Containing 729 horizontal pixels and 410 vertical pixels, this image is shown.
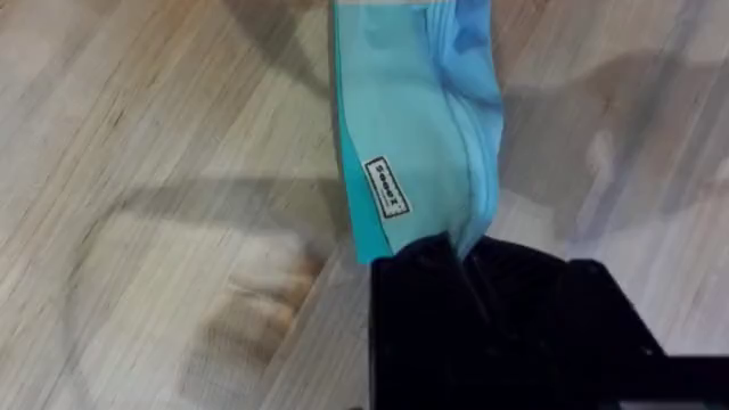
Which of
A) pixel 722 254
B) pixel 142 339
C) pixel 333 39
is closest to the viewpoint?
pixel 142 339

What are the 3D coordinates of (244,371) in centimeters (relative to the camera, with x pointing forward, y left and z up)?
(24.3, 6.8, -9.5)

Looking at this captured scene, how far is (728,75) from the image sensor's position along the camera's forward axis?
0.324 m

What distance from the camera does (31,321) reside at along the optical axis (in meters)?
0.225

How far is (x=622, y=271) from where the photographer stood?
295 millimetres

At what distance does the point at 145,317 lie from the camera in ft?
0.772

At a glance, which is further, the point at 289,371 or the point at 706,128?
the point at 706,128

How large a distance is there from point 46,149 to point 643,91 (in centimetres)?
39.7

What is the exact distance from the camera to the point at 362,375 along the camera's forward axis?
0.255 m

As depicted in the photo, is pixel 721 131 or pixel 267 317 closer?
pixel 267 317

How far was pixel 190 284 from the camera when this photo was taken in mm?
241

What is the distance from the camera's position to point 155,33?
0.810ft

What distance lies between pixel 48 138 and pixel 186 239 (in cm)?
9.4

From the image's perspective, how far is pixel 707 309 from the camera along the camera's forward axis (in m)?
0.306

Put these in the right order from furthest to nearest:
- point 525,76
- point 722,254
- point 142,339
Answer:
point 722,254 → point 525,76 → point 142,339

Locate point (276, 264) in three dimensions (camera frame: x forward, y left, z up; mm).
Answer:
(250, 51, -33)

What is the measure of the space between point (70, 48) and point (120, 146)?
0.063 m

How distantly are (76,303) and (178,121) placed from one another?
116 millimetres

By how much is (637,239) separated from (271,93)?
27.4 cm

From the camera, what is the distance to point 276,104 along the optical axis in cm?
25.7

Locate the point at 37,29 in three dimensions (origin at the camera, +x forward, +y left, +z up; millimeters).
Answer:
(235, 184, 102)

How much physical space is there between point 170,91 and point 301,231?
0.373ft
